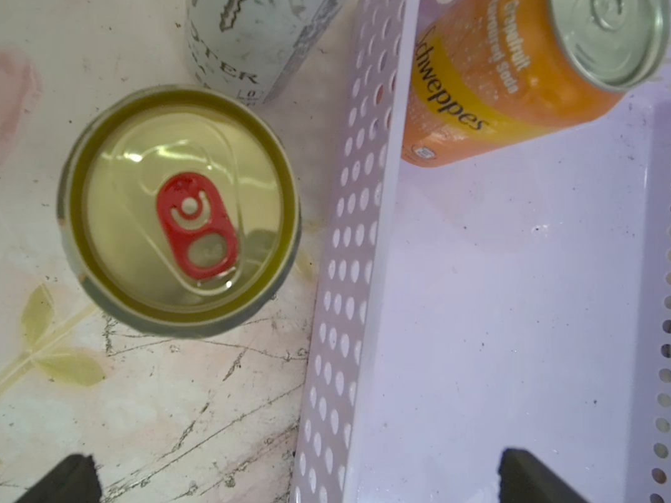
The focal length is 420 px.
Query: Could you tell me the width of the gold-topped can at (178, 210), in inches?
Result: 2.2 inches
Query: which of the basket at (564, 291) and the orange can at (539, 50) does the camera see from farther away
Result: The basket
